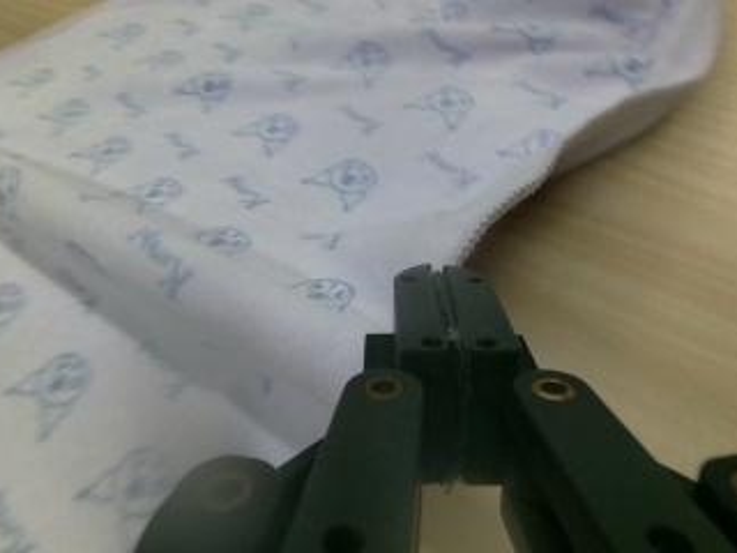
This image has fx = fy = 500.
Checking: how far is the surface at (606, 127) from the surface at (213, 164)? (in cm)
Straight-line distance, the surface at (606, 127) to the surface at (213, 164): 16.6 cm.
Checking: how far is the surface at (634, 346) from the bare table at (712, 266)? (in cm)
Straight-line distance, the surface at (634, 346) to the bare table at (712, 266): 4.2 cm.
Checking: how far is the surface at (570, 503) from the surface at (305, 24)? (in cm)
Straight-line distance, the surface at (570, 503) to the surface at (305, 24): 27.2 cm.
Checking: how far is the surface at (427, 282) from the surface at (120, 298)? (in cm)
Straight-line distance, the surface at (427, 282) to the surface at (120, 298): 14.3 cm.
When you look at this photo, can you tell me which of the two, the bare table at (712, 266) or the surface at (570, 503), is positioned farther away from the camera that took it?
Of the two, the bare table at (712, 266) and the surface at (570, 503), the farther is the bare table at (712, 266).
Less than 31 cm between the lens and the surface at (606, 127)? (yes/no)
Yes.
